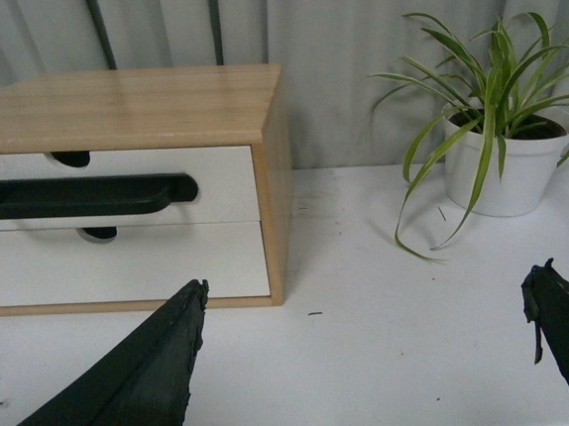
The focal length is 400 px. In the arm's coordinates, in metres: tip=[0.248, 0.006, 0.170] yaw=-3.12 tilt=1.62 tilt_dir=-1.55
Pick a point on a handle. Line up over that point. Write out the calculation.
Handle: pixel (94, 196)
Going straight down, the gripper lands: below the picture
Offset right in the picture ~ -0.206 m
Offset up in the picture ~ 0.226 m
Picture right, in the arm's axes = (cos(yaw), sin(yaw)) = (cos(-3.12), sin(-3.12)) = (-1.000, -0.022)
Picture up, in the arm's axes = (-sin(yaw), cos(yaw)) = (0.022, -1.000)
Move = offset right * picture right + offset up * picture up = -0.206 * (-1.000, -0.022) + 0.226 * (0.022, -1.000) = (0.211, -0.221) m
Goal = tip + move = (0.248, 0.006) + (0.211, -0.221) = (0.459, -0.215) m
Distance to move = sqrt(0.211**2 + (-0.221)**2) = 0.306 m
Lined up to begin with (within 0.02 m)? 0.306 >= 0.02, so no
